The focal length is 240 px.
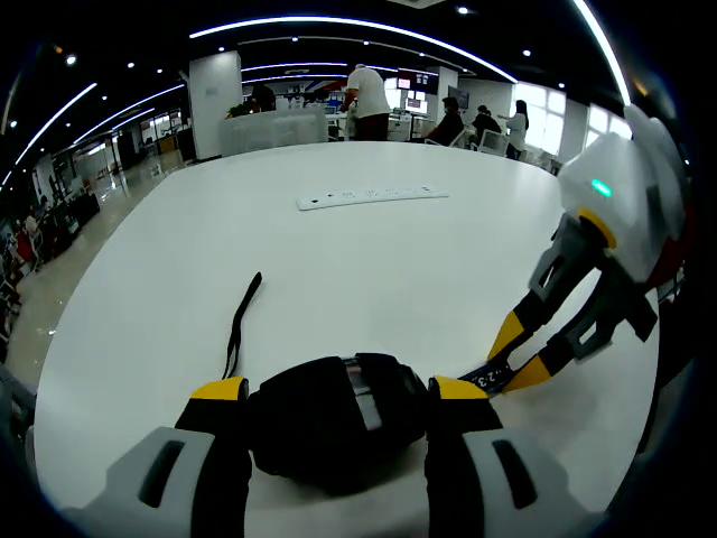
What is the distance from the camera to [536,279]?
136 mm

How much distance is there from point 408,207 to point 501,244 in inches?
6.51

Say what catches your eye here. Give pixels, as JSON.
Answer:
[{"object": "black tape measure", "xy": [326, 430]}]

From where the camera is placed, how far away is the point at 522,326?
13.7 cm

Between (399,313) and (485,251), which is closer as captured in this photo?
(399,313)

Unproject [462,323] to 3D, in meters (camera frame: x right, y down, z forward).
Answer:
(0.106, 0.046, 0.196)

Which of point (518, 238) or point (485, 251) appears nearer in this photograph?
point (485, 251)

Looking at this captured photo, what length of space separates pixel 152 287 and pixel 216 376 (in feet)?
0.544

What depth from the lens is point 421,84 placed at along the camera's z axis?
2698 millimetres

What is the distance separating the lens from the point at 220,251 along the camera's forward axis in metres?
0.273

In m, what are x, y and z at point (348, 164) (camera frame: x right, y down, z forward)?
(0.004, -0.289, 0.578)

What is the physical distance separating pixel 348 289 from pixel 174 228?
13.19 inches

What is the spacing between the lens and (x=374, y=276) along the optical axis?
0.799 feet

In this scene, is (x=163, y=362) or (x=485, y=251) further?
(x=485, y=251)

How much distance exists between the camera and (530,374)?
0.118 metres

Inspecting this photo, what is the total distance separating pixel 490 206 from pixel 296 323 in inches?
17.78

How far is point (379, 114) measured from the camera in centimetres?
235.6

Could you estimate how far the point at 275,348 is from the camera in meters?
0.175
